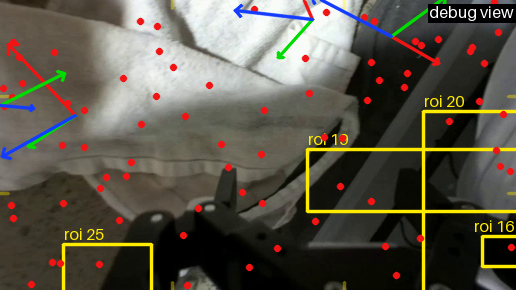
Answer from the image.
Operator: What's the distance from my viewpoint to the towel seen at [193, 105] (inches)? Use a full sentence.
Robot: Along the camera's viewing axis, the towel seen at [193, 105] is 9 inches out.
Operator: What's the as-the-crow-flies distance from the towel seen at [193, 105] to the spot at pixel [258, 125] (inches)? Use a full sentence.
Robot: Taking depth into account, the towel seen at [193, 105] and the spot at pixel [258, 125] are 2 inches apart.
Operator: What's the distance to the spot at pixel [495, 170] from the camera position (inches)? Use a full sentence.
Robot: From the lens, the spot at pixel [495, 170] is about 7 inches away.
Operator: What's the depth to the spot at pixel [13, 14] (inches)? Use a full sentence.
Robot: The depth of the spot at pixel [13, 14] is 8 inches.
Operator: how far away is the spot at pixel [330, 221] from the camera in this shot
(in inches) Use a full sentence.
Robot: The distance from the camera to the spot at pixel [330, 221] is 11 inches.
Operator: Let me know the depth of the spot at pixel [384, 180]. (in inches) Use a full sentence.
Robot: The z-distance from the camera to the spot at pixel [384, 180] is 11 inches.
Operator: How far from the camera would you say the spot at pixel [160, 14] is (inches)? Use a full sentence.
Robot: In camera coordinates, the spot at pixel [160, 14] has a depth of 9 inches.
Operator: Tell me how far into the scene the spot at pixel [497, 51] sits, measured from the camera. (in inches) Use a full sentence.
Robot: The distance from the camera to the spot at pixel [497, 51] is 10 inches.
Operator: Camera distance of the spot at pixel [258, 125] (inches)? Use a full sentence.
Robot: The scene depth at the spot at pixel [258, 125] is 10 inches.
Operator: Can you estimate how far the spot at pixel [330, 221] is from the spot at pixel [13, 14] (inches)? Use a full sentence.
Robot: The actual distance between the spot at pixel [13, 14] and the spot at pixel [330, 221] is close to 12 inches.
